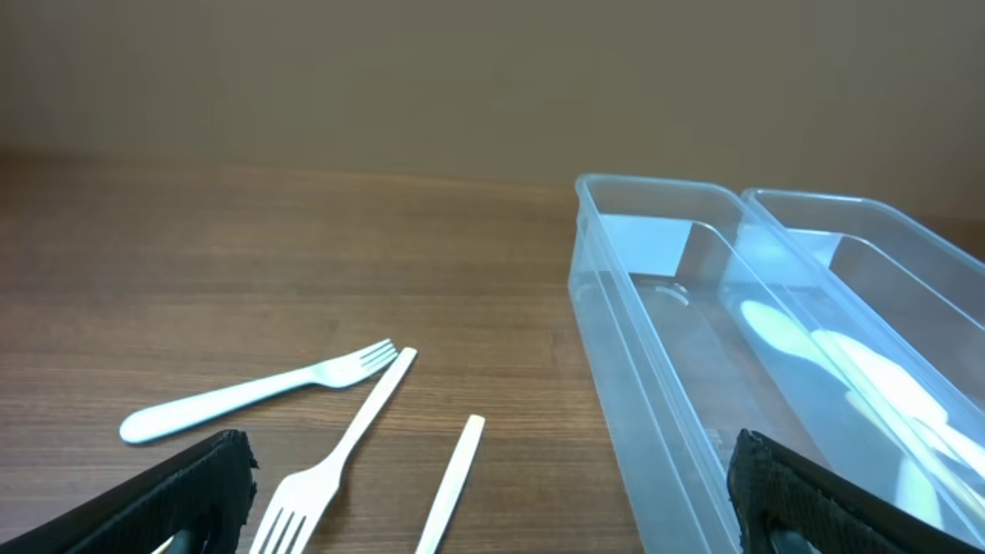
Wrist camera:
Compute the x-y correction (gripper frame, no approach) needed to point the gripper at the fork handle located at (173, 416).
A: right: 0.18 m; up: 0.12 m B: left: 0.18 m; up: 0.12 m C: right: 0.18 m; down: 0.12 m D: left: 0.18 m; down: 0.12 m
D: left: 0.18 m; down: 0.12 m
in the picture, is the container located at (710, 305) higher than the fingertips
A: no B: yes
B: yes
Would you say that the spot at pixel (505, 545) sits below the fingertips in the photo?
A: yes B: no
A: yes
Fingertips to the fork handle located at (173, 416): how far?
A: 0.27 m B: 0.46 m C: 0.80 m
A: 0.27 m
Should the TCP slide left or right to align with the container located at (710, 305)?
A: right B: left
A: right
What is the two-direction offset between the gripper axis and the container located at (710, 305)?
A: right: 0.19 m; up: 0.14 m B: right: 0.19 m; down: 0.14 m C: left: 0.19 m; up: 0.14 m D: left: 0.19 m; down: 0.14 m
B: right: 0.19 m; down: 0.14 m
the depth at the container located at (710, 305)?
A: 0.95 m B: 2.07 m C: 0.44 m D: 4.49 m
C: 0.44 m
